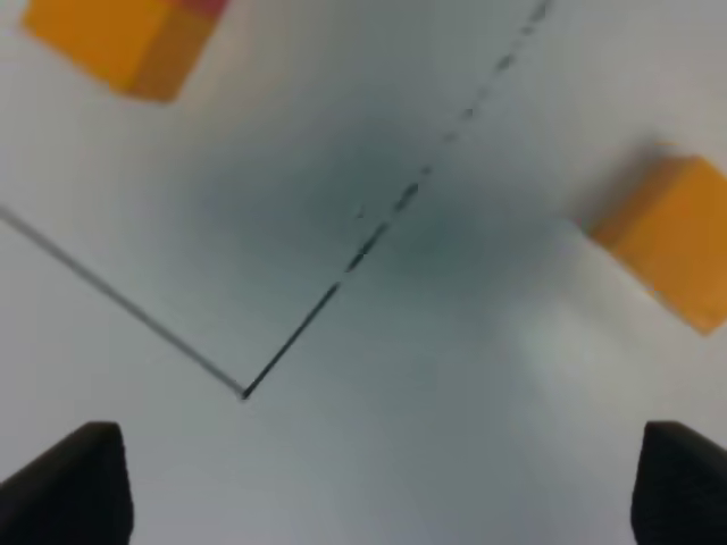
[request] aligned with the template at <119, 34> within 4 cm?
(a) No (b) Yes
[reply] a
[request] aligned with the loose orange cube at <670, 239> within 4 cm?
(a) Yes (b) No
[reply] b
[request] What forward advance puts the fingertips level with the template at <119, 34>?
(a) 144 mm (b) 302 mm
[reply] a
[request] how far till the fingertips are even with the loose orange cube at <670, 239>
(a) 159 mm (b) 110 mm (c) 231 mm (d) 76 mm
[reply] b
